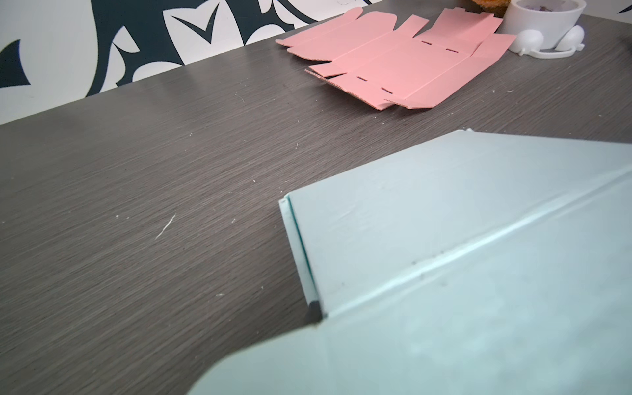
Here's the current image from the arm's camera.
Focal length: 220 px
**Question:** What distance separates the point at (164,213) from the camera?
**Answer:** That's 20.5 centimeters.

**Question:** Is the point at (297,127) farther from the camera than the point at (369,371), or is it the other way around?
**Answer:** The point at (297,127) is further away.

**Question:** Looking at this photo, is the point at (344,355) or the point at (167,381) farther from where the picture was taken?
**Answer:** The point at (167,381).

**Question:** How far does the camera sit from the point at (232,97)?
**Answer:** It's about 31.8 centimeters away.

**Question:** Let me know the depth of the point at (361,79).
**Answer:** 30.5 centimeters.

**Question:** What is the Euclidean distance between the point at (164,213) and the point at (361,79)?
**Answer:** Straight line: 27.6 centimeters.

